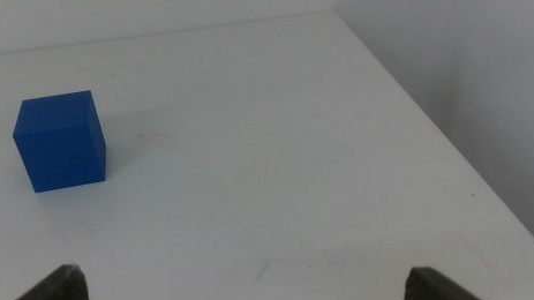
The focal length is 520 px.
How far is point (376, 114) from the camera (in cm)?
43.1
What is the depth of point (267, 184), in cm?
37.0
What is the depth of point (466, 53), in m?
0.598
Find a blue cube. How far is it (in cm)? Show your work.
Location: (60, 140)
Edges: (51, 96), (67, 187)
Apparent size = √((67 − 51)² + (187 − 96)²) = 92 px
True size ≈ 6.9 cm
Distance = focal length × true size ÷ apparent size = 520 × 6.9 ÷ 92 = 39.0 cm
